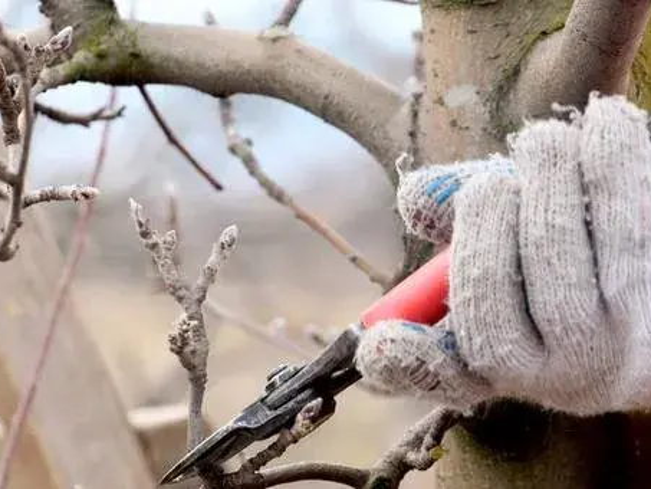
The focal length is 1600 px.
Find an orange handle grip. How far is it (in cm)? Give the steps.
Pixel: (416, 295)
Endpoints: (365, 327), (447, 275)
Span in the image = √((447 - 365)² + (327 - 275)²) = 97 px
Actual span ≈ 3.4 cm
Distance = focal length × actual span / span in the image = 1600 × 3.4 / 97 = 56.1 cm
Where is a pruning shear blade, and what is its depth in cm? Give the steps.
Pixel: (276, 406)
Endpoints: (160, 483), (358, 343)
Span in the image = √((358 - 160)² + (483 - 343)²) = 242 px
Actual span ≈ 8.8 cm
Distance = focal length × actual span / span in the image = 1600 × 8.8 / 242 = 58.2 cm
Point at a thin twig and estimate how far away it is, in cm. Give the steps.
Pixel: (190, 307)
Endpoints: (176, 232), (201, 439)
Span in the image = √((201 - 176)² + (439 - 232)²) = 209 px
Actual span ≈ 8.0 cm
Distance = focal length × actual span / span in the image = 1600 × 8.0 / 209 = 61.2 cm
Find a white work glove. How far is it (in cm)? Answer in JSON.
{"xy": [578, 276], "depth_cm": 52.9}
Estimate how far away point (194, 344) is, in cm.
61.0
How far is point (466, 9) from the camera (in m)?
0.752
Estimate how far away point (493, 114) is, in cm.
74.1
